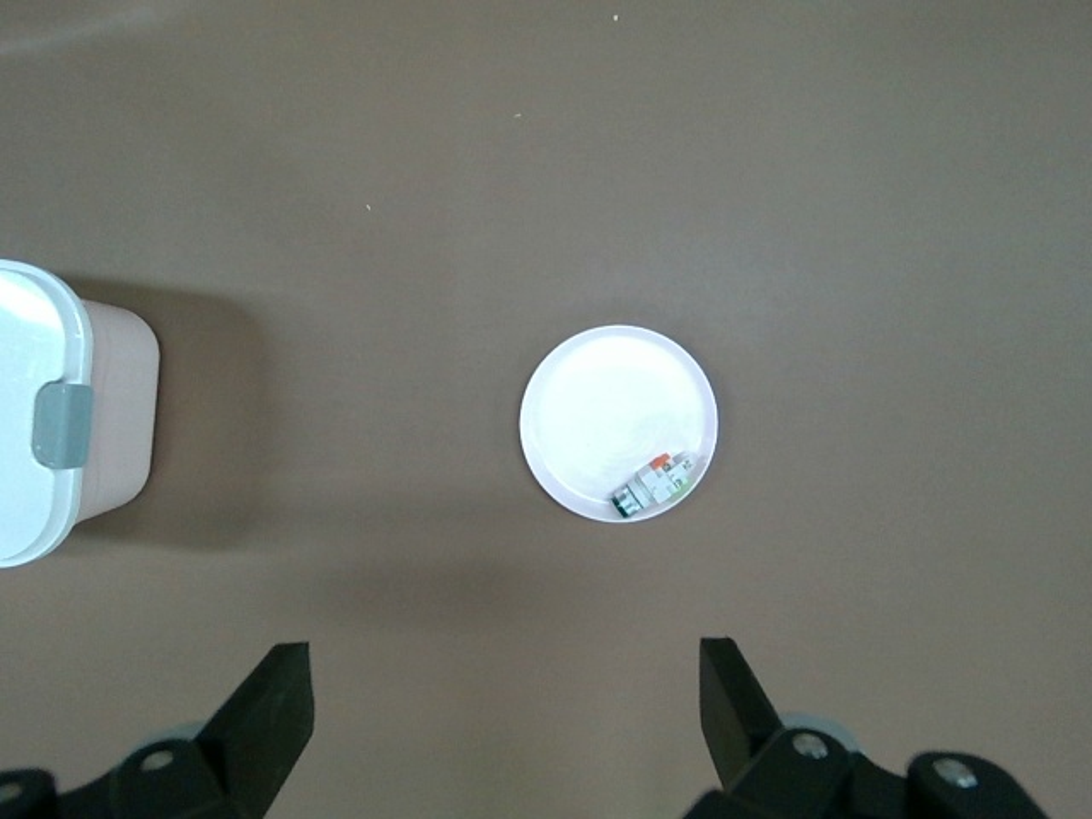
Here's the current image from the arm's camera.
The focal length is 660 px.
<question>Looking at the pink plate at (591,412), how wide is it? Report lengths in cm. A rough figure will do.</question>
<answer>18</answer>
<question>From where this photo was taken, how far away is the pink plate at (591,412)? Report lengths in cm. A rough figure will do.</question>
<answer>64</answer>
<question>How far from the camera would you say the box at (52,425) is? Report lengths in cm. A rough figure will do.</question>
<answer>50</answer>
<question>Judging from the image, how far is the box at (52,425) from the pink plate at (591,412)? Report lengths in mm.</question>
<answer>442</answer>
